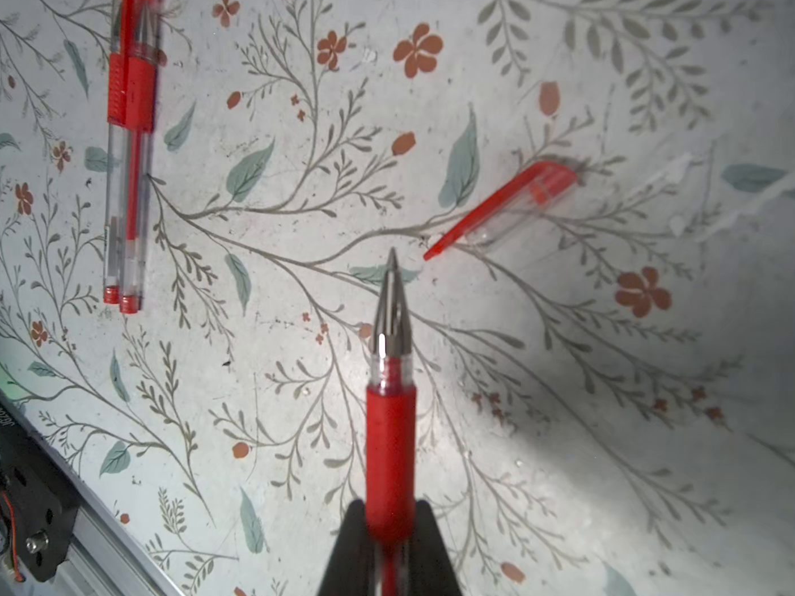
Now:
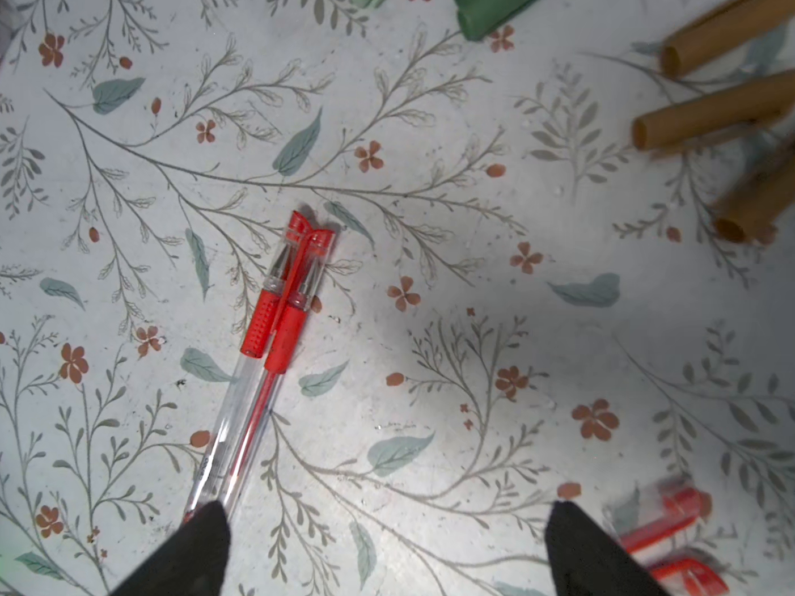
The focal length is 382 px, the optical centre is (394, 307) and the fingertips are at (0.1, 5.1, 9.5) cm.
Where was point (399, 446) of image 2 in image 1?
[248, 165]
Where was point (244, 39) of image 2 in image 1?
out of view
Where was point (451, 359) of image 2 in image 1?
[275, 54]
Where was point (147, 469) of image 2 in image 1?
[84, 267]
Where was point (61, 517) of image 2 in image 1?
[44, 327]
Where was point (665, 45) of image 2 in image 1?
out of view
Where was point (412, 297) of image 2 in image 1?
[232, 7]
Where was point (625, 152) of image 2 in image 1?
out of view
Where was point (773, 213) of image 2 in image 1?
out of view
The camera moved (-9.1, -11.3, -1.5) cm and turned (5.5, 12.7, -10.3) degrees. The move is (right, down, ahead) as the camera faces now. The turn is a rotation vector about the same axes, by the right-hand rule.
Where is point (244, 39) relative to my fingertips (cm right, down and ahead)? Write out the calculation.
Same point in image 1: out of view, so can't triangulate
Estimated depth: about 19.2 cm
Right of the camera: about -7.6 cm
Down from the camera: about -12.6 cm
From the fingertips = (right, down, depth) - fingertips = (-7.6, -12.6, 19.2) - (0.1, 5.1, 9.5) = (-7.7, -17.7, 9.7) cm
Between the fingers? no
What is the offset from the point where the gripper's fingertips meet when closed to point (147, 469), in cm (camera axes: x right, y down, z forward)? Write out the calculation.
Same point in image 1: (84, 267)
Lens distortion: small
With the camera's turn undone = (84, 267) rotated by (-5.5, -12.7, 10.3) degrees = (-70, 222)
Parallax in y = 222 - 469 = -247 px
Pixels from centre = 222 - 307 = -85 px
Depth = (focal length * move down - pixels from centre * move ahead) / parallax = (382 * (-11.3) - (-85) * (-1.5)) / (-247) = (-4316.6 - 127.5) / (-247) = -4444.1 / (-247) = 18.0 cm
Right of the camera: about -11.7 cm
Down from the camera: about 7.2 cm
From the fingertips = (right, down, depth) - fingertips = (-11.7, 7.2, 18.0) - (0.1, 5.1, 9.5) = (-11.8, 2.1, 8.5) cm
Between the fingers? no
